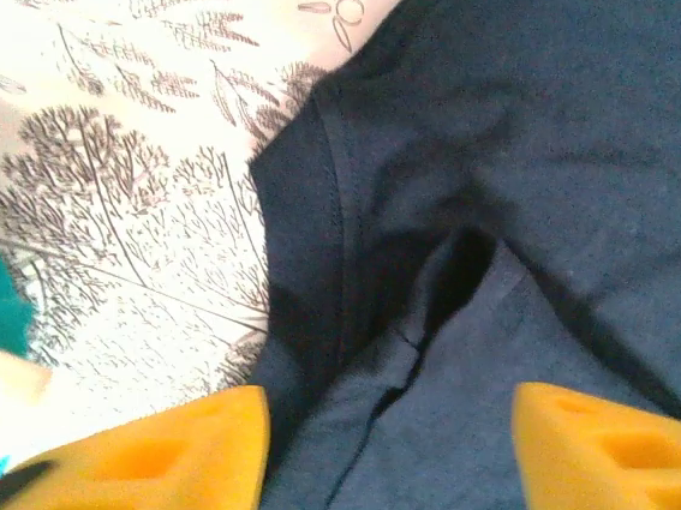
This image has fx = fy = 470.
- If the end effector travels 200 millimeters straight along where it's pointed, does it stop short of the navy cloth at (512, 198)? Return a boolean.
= false
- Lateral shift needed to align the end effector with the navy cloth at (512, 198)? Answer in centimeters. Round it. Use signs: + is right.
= 4
